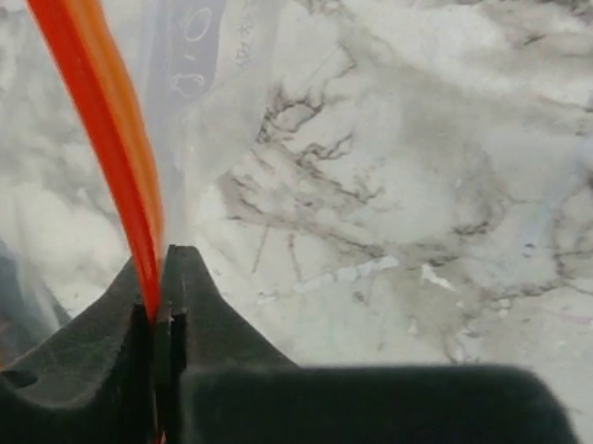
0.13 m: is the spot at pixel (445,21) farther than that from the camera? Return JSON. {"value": true}
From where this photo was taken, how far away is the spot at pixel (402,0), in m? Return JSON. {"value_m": 0.307}
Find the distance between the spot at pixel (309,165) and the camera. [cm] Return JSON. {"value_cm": 33.9}
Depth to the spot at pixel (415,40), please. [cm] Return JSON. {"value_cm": 30.3}
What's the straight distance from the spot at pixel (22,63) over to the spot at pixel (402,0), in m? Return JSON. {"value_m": 0.343}
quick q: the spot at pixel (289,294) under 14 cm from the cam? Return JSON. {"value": false}
